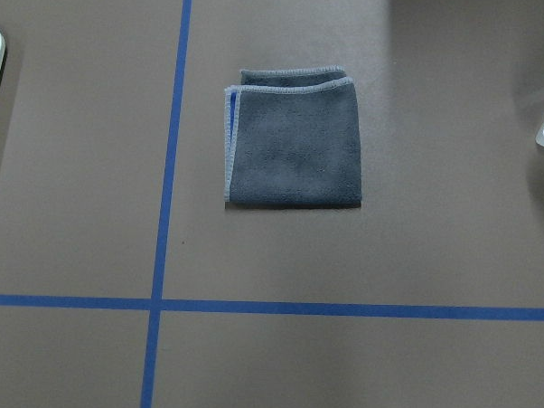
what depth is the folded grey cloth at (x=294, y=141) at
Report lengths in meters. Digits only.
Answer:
0.390
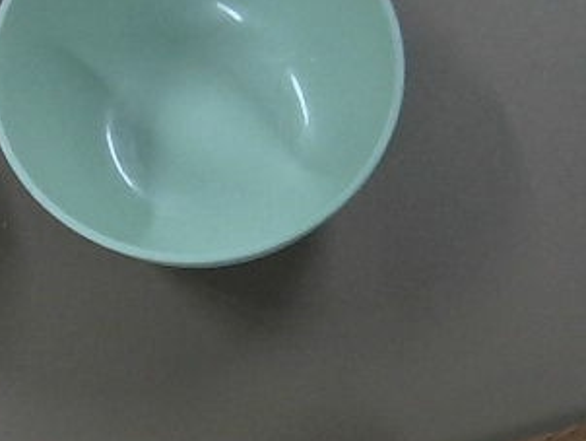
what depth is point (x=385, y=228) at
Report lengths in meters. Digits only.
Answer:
0.337
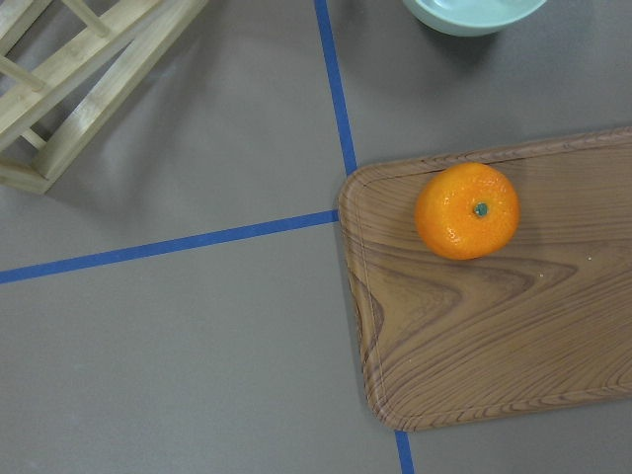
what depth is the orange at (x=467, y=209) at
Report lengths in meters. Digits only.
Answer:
0.318
